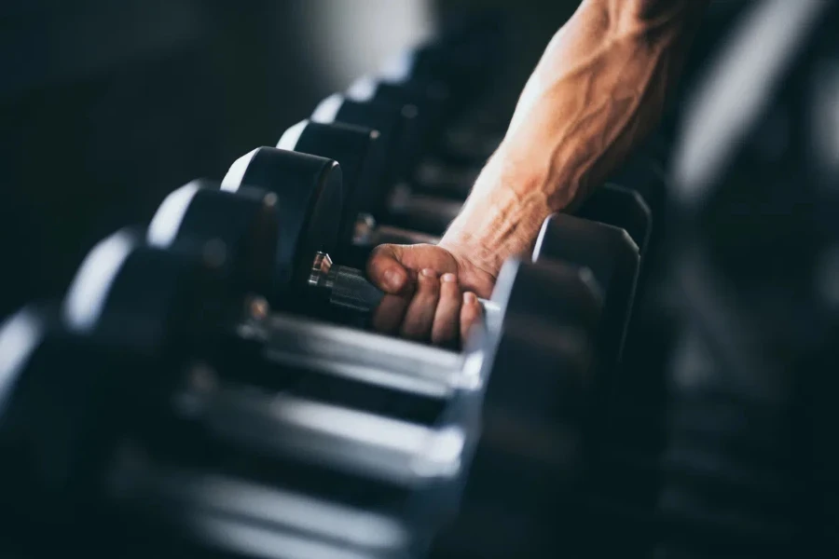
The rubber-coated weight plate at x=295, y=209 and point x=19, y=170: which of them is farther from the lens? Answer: point x=19, y=170
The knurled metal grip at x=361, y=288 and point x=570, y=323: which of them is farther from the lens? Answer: knurled metal grip at x=361, y=288
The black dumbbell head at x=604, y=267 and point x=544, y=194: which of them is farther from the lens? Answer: point x=544, y=194
